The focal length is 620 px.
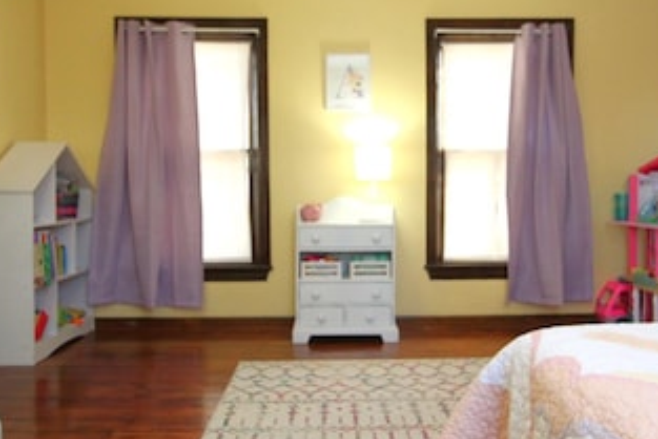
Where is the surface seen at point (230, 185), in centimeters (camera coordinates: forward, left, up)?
(414, 64, 22)

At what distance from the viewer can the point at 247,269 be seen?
4.10 metres

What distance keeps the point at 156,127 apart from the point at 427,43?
5.95 ft

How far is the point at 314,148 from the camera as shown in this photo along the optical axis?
4082 mm

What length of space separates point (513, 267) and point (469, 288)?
0.32 m

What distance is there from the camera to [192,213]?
3.94 meters

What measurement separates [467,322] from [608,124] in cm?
162

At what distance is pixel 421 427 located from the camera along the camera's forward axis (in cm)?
236

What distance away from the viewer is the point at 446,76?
411 cm

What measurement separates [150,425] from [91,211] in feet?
6.45

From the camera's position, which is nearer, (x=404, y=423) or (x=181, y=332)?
(x=404, y=423)

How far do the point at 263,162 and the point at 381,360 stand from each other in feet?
4.98

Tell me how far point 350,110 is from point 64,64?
186 cm

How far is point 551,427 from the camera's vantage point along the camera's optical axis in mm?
935

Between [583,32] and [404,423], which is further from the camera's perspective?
[583,32]

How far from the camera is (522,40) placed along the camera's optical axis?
3.94 meters

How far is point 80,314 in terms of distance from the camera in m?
3.96

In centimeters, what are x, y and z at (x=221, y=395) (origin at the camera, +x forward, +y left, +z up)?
(281, 48, -79)

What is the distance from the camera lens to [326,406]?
263cm

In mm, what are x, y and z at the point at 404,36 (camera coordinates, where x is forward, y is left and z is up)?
(4058, -501, 1190)
